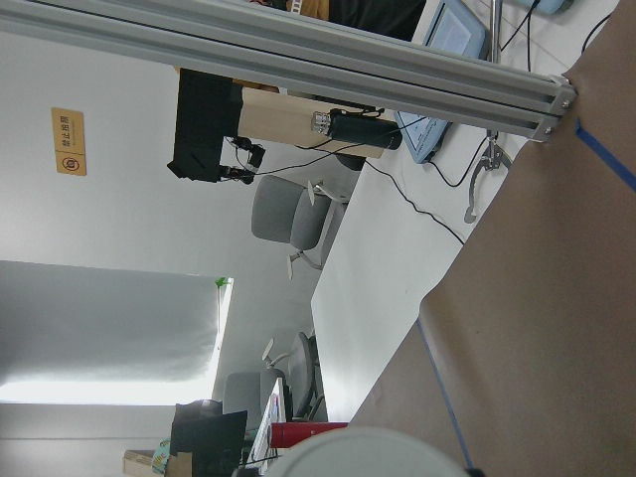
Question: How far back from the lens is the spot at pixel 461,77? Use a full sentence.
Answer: The photo places the spot at pixel 461,77 at a depth of 18.1 inches.

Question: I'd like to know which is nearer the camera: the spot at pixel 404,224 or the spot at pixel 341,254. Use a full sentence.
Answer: Of the spot at pixel 404,224 and the spot at pixel 341,254, the one in front from the camera's view is the spot at pixel 404,224.

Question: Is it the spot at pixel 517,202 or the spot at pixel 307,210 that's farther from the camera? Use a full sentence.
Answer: Between the spot at pixel 517,202 and the spot at pixel 307,210, the object deeper in the scene is the spot at pixel 307,210.

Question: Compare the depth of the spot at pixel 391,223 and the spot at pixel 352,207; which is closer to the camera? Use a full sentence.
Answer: From the camera's viewpoint, the closer of the spot at pixel 391,223 and the spot at pixel 352,207 is the spot at pixel 391,223.

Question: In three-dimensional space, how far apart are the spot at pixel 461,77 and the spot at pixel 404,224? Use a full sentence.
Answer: Going straight from the spot at pixel 461,77 to the spot at pixel 404,224 covers 25.3 inches.

